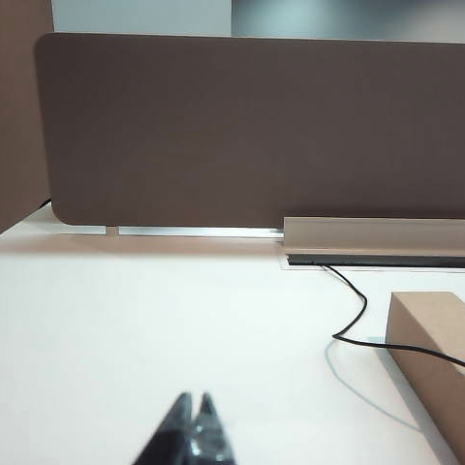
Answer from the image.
how far ahead of the gripper tips is the cardboard box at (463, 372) along its axis
(in cm) Digits only.
17.9

Should the end effector go left or right so it's aligned with the cardboard box?
right

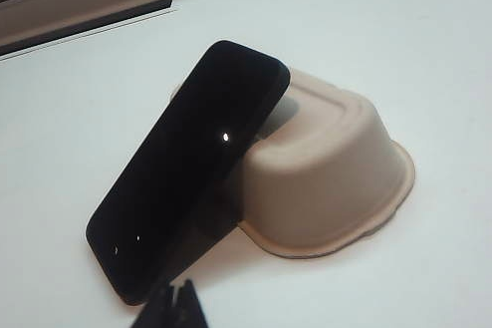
how far ahead of the gripper tips is the upturned cream tray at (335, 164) along its axis
(in cm) Digits only.
13.0

Should the end effector go left or right so it's aligned with the upturned cream tray?
right

